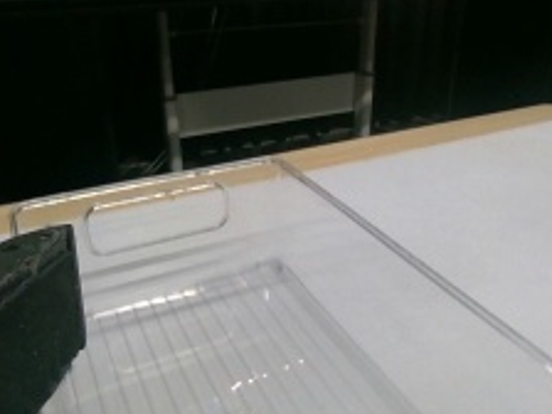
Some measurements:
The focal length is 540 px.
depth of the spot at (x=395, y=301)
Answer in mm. Looks like 331 millimetres.
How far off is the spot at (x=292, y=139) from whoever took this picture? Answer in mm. 2300 millimetres, roughly.
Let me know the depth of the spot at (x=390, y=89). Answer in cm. 233.2 centimetres.
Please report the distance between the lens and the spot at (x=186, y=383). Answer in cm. Roughly 27.3 centimetres from the viewpoint.
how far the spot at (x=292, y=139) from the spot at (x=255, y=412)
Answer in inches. I'd say 82.0 inches.
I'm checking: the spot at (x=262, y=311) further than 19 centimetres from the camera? yes
